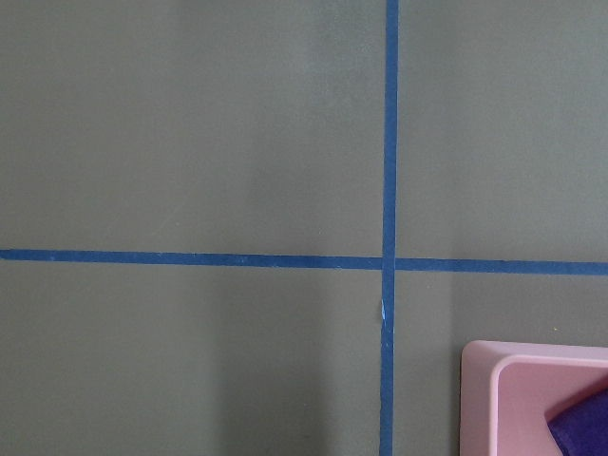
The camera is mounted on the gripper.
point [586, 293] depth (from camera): 34.0 centimetres
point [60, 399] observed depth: 37.7 centimetres
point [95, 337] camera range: 37.8 centimetres
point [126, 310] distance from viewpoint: 37.6 centimetres
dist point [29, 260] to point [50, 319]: 5.6 centimetres
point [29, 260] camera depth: 38.9 centimetres
